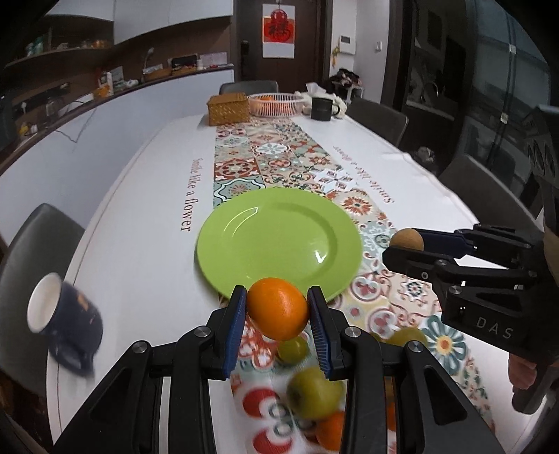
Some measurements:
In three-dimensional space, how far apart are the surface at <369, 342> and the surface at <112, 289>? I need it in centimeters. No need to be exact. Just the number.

31

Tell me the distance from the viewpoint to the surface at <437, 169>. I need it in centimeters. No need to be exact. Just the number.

175

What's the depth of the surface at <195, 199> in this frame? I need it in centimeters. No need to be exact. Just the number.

37

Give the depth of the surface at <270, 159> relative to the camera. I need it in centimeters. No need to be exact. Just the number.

48

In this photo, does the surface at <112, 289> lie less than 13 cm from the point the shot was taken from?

nope

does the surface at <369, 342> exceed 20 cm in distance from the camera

nope

